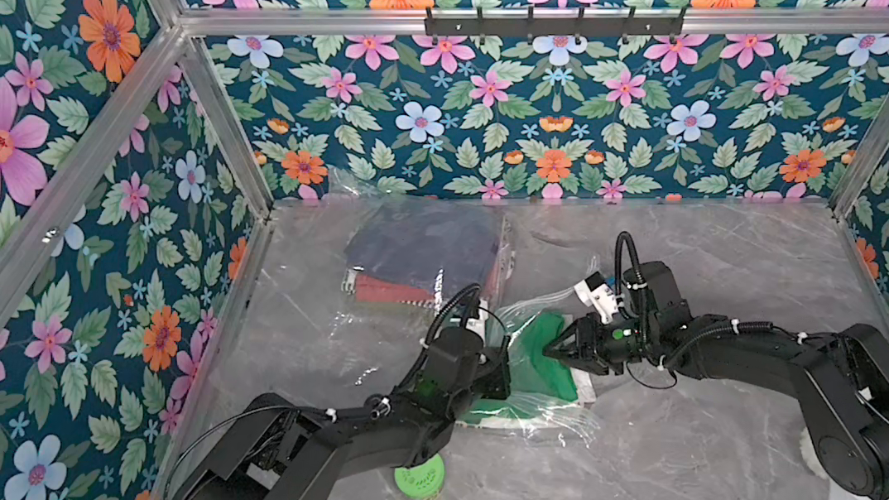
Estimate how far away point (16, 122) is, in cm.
67.9
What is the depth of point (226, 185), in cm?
114.0
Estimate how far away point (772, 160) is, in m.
1.184
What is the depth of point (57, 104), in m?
0.740
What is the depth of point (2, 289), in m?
0.616
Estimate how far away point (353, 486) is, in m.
0.873
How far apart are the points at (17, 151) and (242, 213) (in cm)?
52.5
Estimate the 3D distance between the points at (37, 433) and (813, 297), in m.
1.163
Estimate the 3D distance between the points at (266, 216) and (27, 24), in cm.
57.9
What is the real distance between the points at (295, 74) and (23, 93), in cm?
41.5
